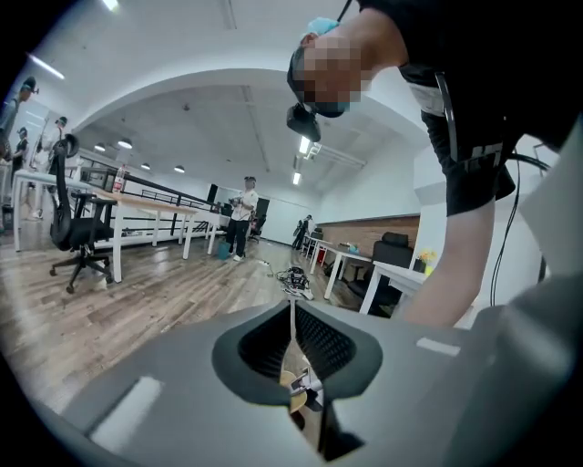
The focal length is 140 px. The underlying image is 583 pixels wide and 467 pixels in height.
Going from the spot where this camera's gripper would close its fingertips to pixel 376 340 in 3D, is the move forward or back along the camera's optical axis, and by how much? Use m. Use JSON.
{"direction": "back", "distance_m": 0.056}

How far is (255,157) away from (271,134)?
1.755 meters

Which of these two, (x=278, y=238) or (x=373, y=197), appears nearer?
(x=373, y=197)

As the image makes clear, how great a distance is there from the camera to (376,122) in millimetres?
1864

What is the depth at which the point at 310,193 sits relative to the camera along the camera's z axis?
225.32 inches

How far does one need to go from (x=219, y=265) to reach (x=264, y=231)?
3.793 m

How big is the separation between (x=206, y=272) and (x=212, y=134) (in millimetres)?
4654

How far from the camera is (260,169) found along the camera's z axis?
216.49 inches

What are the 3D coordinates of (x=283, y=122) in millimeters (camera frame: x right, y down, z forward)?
(-189, -2772, 2864)

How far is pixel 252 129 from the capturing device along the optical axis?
3.291 meters

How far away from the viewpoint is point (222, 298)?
1.240 m

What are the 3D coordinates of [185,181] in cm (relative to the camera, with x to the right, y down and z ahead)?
(-445.2, -226.5, 476.6)

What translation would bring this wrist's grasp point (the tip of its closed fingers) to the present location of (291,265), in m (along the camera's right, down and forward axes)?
(-0.017, 0.687, 3.140)

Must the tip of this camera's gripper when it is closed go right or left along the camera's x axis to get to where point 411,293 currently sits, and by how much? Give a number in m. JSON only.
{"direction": "right", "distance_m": 0.740}

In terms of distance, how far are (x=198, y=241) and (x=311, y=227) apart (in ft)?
13.822

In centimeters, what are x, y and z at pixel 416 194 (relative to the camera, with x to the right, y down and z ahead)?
(139.6, -44.8, 119.9)

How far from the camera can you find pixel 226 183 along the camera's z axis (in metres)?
5.136

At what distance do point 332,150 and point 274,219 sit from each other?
3570mm

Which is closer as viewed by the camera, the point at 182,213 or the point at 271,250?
the point at 182,213

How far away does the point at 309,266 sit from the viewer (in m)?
3.579

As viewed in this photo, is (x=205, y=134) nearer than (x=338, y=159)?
No

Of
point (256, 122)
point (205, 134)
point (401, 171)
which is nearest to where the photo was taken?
point (401, 171)

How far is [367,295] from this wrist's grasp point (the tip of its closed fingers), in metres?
1.260

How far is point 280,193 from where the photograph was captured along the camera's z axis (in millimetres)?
5581

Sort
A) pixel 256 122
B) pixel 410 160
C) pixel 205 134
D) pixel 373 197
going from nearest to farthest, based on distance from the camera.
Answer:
pixel 410 160 < pixel 373 197 < pixel 256 122 < pixel 205 134

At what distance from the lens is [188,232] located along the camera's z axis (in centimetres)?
176.7

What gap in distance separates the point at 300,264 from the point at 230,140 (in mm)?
4619
